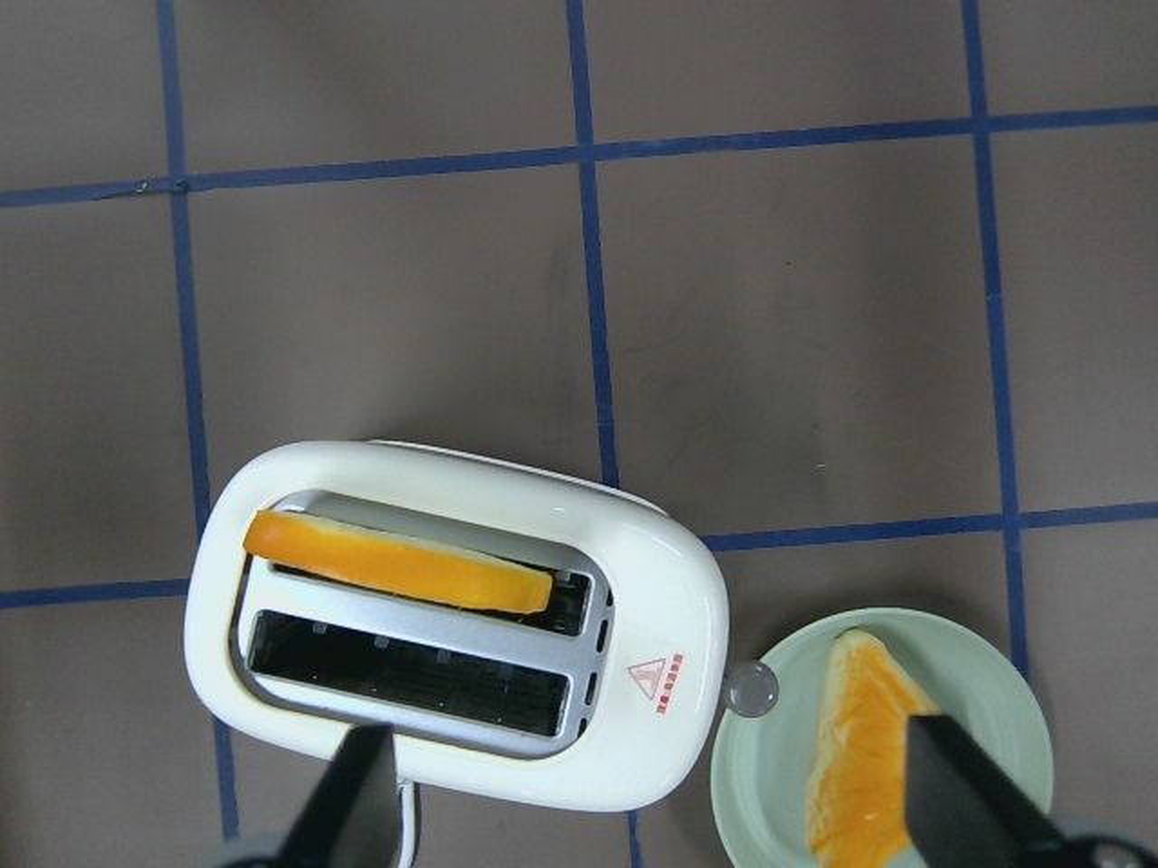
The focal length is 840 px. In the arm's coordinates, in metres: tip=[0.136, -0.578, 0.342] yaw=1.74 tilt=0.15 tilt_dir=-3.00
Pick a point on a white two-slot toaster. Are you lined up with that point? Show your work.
White two-slot toaster: at (576, 704)
Going straight down, the gripper lands at: (612, 595)
Error right in the picture ≈ -0.016 m
Error up in the picture ≈ -0.045 m
Picture right, in the arm's axes = (cos(yaw), sin(yaw)) = (cos(1.74), sin(1.74)) = (-0.168, 0.986)
Picture up, in the arm's axes = (-sin(yaw), cos(yaw)) = (-0.986, -0.168)
Move = error right · picture right + error up · picture up = -0.016 · (-0.168, 0.986) + (-0.045) · (-0.986, -0.168) = (0.047, -0.008) m
Target = tip + move = (0.136, -0.578) + (0.047, -0.008) = (0.183, -0.586) m
Length of the move = √(0.047² + (-0.008)²) = 0.048 m
Lined up (within 0.02 m)? 0.048 ≥ 0.02, so no
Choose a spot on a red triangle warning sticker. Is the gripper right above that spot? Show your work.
Red triangle warning sticker: at (648, 673)
Going straight down, the gripper lands at: (612, 595)
Error right in the picture ≈ 0.014 m
Error up in the picture ≈ -0.032 m
Picture right, in the arm's axes = (cos(yaw), sin(yaw)) = (cos(1.74), sin(1.74)) = (-0.168, 0.986)
Picture up, in the arm's axes = (-sin(yaw), cos(yaw)) = (-0.986, -0.168)
Move = error right · picture right + error up · picture up = 0.014 · (-0.168, 0.986) + (-0.032) · (-0.986, -0.168) = (0.029, 0.019) m
Target = tip + move = (0.136, -0.578) + (0.029, 0.019) = (0.165, -0.559) m
Length of the move = √(0.029² + 0.019²) = 0.035 m
Lined up (within 0.02 m)? 0.035 ≥ 0.02, so no
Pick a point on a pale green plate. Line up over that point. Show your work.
Pale green plate: at (762, 758)
Going straight down, the gripper lands at: (612, 595)
Error right in the picture ≈ 0.092 m
Error up in the picture ≈ -0.124 m
Picture right, in the arm's axes = (cos(yaw), sin(yaw)) = (cos(1.74), sin(1.74)) = (-0.168, 0.986)
Picture up, in the arm's axes = (-sin(yaw), cos(yaw)) = (-0.986, -0.168)
Move = error right · picture right + error up · picture up = 0.092 · (-0.168, 0.986) + (-0.124) · (-0.986, -0.168) = (0.107, 0.112) m
Target = tip + move = (0.136, -0.578) + (0.107, 0.112) = (0.243, -0.466) m
Length of the move = √(0.107² + 0.112²) = 0.155 m
Already lined up (within 0.02 m)? 0.155 ≥ 0.02, so no
